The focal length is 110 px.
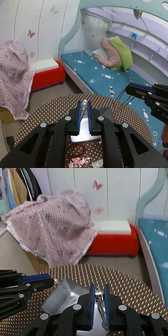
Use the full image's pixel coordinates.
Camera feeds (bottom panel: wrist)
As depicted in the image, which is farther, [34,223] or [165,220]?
[165,220]

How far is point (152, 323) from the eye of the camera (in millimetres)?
45

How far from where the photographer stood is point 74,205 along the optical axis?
39.43 inches

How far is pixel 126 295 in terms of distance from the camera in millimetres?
244

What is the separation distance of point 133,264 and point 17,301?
1.299 meters

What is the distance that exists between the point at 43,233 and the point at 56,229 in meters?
0.123

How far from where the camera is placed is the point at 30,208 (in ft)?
2.538

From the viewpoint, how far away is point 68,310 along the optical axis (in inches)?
2.74

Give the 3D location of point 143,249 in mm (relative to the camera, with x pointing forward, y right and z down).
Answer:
(975, 602, -33)

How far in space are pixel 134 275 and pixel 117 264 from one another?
0.828ft

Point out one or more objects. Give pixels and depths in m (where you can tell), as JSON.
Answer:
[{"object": "square pendant", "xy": [98, 295], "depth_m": 0.107}, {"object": "pink checked cloth", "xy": [50, 227], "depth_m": 0.768}, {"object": "silver chain necklace", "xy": [101, 308]}]

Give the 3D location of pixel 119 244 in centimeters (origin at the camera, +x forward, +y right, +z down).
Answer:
(116.8, 40.6, -9.2)

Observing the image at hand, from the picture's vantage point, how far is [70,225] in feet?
3.143

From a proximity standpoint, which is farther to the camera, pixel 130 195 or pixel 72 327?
pixel 130 195

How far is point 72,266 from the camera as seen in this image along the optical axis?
1.186ft

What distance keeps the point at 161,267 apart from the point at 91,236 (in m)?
0.785

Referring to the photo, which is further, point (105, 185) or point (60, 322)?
point (105, 185)

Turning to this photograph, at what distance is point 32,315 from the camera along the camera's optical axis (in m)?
0.236
